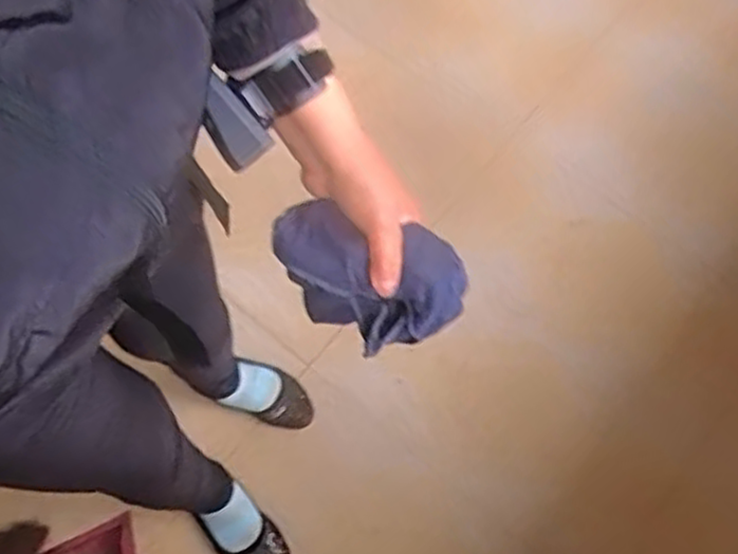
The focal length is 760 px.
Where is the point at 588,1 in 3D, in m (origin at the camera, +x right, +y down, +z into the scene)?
(0.538, -0.675, 1.859)

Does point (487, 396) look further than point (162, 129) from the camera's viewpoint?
Yes

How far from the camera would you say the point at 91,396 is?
68.2 centimetres

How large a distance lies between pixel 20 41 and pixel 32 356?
4.52 inches

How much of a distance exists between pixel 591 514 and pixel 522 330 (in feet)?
1.11

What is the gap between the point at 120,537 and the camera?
48.65 inches

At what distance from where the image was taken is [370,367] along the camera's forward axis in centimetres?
134.7

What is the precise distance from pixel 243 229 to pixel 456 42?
2.442 ft

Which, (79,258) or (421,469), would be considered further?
(421,469)

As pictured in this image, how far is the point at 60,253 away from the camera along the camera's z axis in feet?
0.94

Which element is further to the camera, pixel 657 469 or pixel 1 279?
pixel 657 469

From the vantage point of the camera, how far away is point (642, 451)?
1.35 meters

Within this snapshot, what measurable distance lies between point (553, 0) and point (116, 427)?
1563 millimetres

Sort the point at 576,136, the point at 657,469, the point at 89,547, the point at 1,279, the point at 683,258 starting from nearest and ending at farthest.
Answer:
the point at 1,279 < the point at 89,547 < the point at 657,469 < the point at 683,258 < the point at 576,136

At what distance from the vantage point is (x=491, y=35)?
5.929 ft

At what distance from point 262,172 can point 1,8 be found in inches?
45.03

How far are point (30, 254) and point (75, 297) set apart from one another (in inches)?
1.03

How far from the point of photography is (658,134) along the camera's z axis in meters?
1.70

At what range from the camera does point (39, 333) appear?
0.28m

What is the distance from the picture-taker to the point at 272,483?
1302mm

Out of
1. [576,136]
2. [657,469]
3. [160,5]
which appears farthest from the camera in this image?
[576,136]

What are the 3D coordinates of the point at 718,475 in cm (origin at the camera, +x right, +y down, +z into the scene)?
(62.2, 35.3, 135.0)

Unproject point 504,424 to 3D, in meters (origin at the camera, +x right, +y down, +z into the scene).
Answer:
(0.241, 0.262, 1.345)
